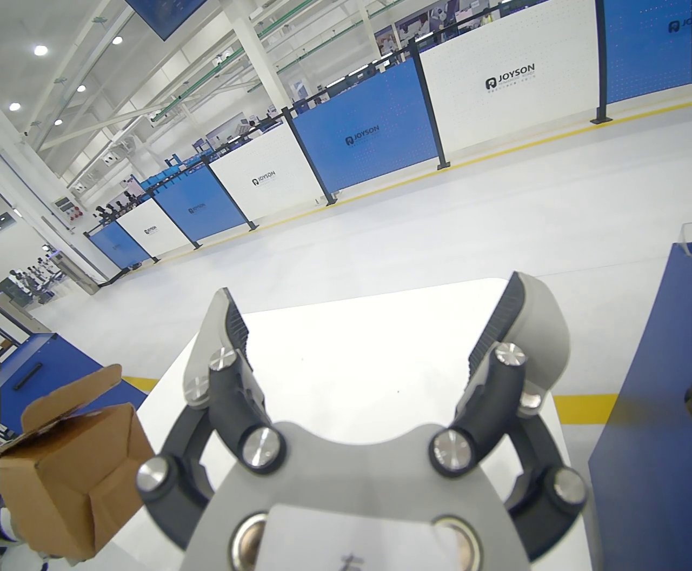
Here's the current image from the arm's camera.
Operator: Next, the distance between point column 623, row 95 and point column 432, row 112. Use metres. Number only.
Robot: 1.67
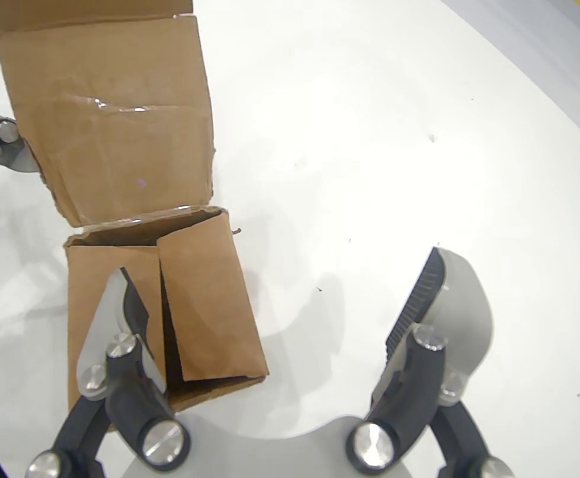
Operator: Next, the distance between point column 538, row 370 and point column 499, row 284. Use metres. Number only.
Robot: 0.07
